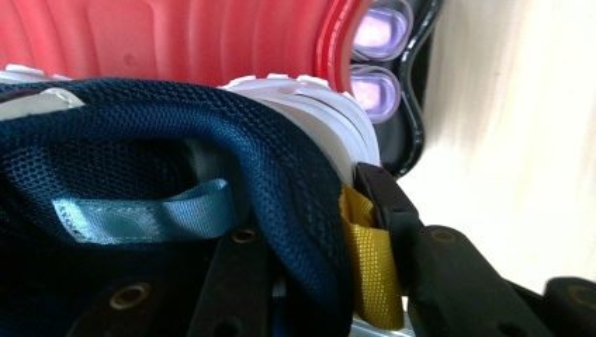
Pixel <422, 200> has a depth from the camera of 47.5 centimeters.
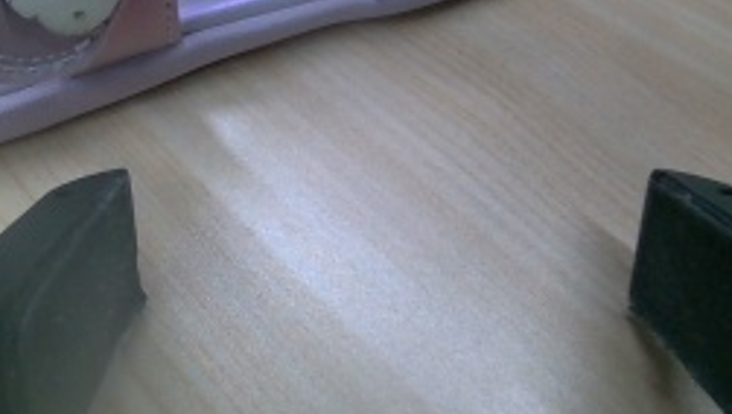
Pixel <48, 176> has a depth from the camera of 11.0 centimeters.
